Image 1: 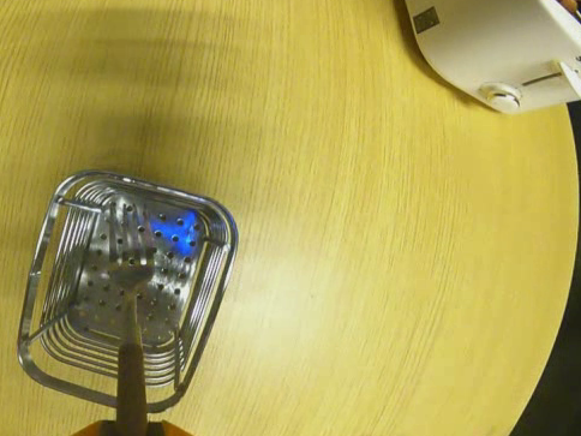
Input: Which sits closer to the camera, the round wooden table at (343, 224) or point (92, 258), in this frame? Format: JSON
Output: {"estimate": "point (92, 258)"}
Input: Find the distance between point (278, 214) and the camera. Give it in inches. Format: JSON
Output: {"estimate_in": 10.1}
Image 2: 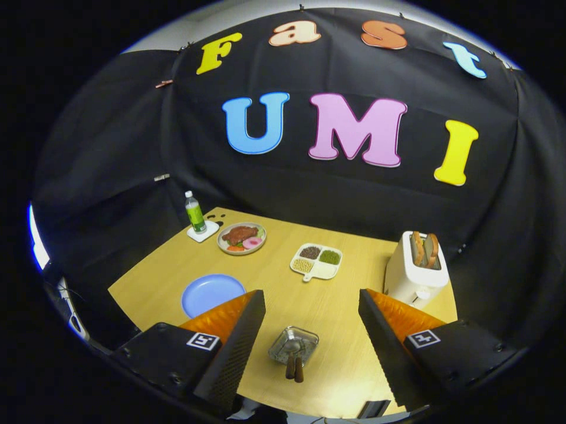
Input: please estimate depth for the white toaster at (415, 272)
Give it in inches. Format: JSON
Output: {"estimate_in": 12.6}
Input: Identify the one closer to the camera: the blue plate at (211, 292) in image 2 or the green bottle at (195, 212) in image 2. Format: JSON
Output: {"estimate": "blue plate"}
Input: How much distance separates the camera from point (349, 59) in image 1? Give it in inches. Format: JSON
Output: {"estimate_in": 11.1}
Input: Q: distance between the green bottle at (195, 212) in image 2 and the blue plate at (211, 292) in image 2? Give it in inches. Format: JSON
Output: {"estimate_in": 16.3}
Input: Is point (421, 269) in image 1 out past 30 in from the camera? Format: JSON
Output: {"estimate": false}
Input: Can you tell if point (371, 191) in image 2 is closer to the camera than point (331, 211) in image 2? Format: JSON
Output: {"estimate": true}
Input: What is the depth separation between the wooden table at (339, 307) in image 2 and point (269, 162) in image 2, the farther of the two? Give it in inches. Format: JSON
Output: {"estimate_in": 13.9}
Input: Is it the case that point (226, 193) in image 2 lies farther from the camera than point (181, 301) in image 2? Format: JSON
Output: {"estimate": true}
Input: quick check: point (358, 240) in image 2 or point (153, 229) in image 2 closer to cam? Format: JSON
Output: {"estimate": "point (358, 240) in image 2"}
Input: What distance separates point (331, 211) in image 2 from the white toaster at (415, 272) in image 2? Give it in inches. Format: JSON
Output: {"estimate_in": 20.2}
